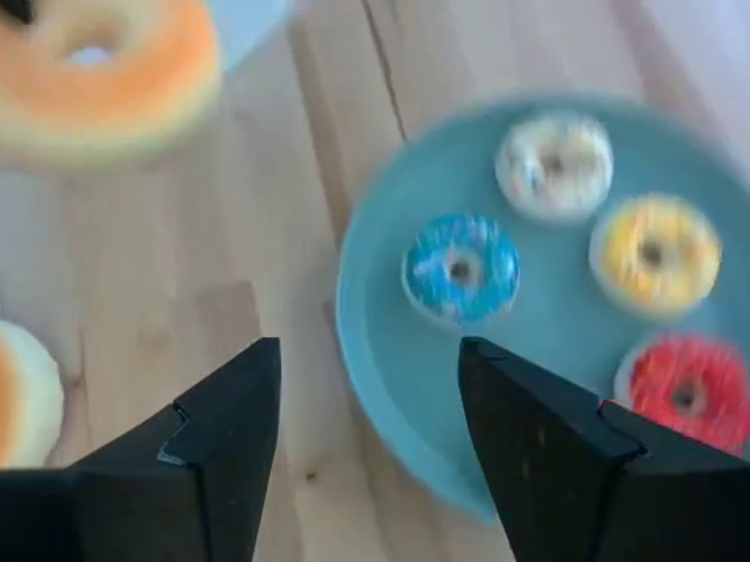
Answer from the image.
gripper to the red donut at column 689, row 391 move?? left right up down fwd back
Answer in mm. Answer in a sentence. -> Using the gripper's own axes, the move from the fingertips to the red donut at column 689, row 391 is 128 millimetres to the right, 54 millimetres down and 72 millimetres forward.
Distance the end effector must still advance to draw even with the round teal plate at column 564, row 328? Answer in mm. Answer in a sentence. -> The forward distance from the fingertips along the approach axis to the round teal plate is 102 millimetres.
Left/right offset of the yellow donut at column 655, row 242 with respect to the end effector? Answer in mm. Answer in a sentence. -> To be in line with the yellow donut at column 655, row 242, the fingertips should slide 124 millimetres to the right.
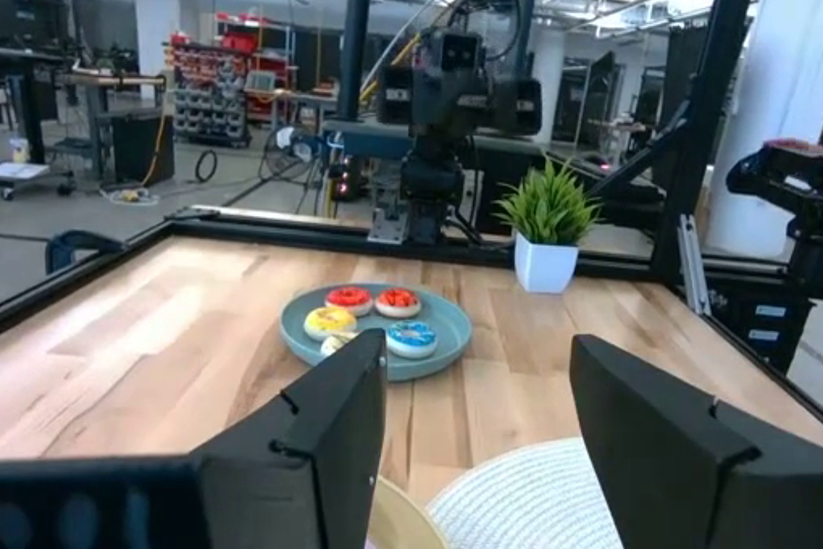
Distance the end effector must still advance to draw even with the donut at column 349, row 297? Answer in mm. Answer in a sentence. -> The forward distance from the fingertips along the approach axis to the donut at column 349, row 297 is 375 millimetres.
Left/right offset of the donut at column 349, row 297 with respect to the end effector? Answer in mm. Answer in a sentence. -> To be in line with the donut at column 349, row 297, the fingertips should slide 99 millimetres to the left.
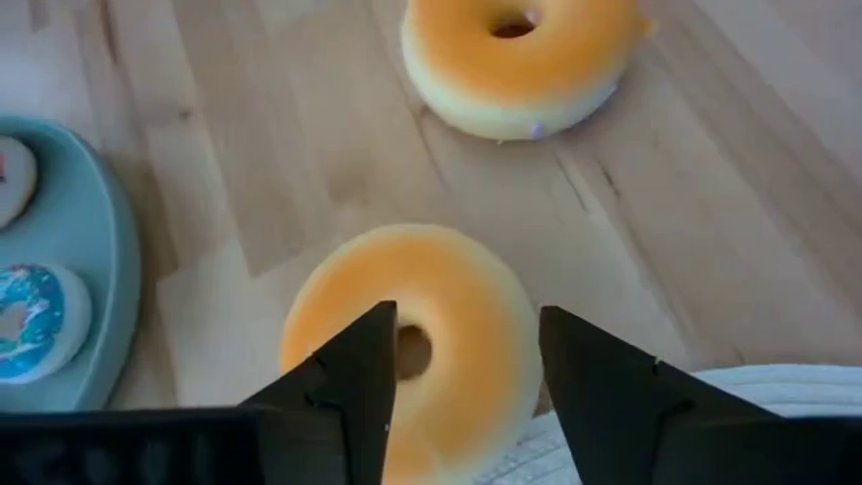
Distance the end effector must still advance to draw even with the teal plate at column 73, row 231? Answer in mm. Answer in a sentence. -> The forward distance from the fingertips along the approach axis to the teal plate is 93 millimetres.
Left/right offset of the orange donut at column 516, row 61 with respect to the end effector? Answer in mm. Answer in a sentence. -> To be in line with the orange donut at column 516, row 61, the fingertips should slide 17 millimetres to the right.
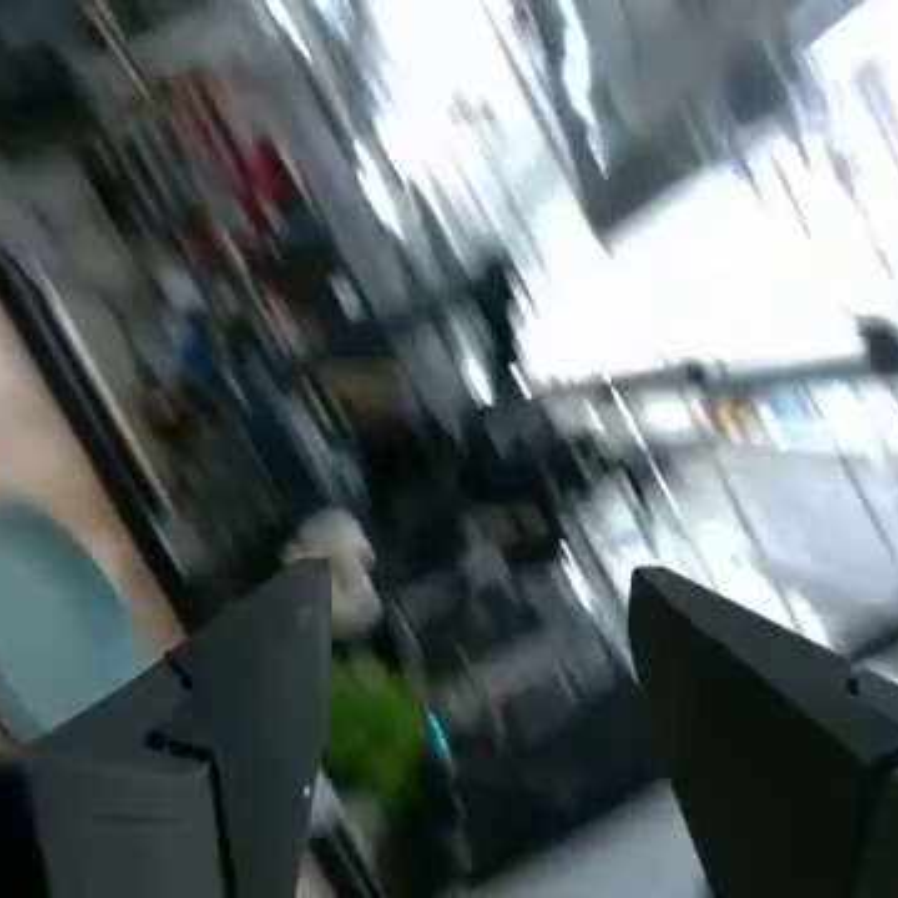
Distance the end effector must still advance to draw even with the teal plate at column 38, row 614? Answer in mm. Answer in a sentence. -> The forward distance from the fingertips along the approach axis to the teal plate is 307 millimetres.
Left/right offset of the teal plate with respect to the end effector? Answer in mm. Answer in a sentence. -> To be in line with the teal plate, the fingertips should slide 230 millimetres to the left.
